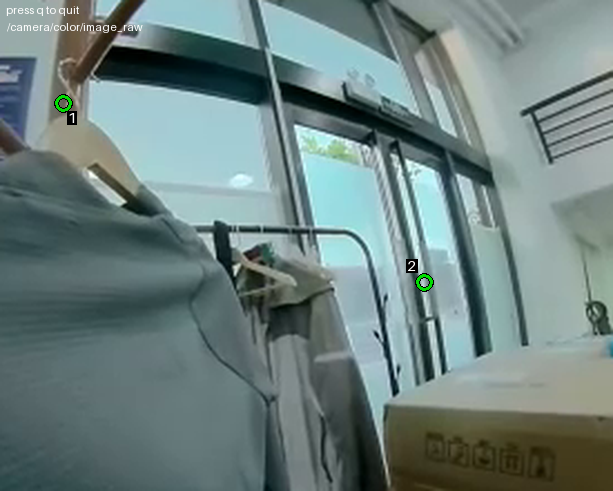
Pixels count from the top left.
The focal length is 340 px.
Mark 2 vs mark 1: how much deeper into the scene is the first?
approx. 186 centimeters
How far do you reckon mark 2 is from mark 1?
approx. 212 centimeters
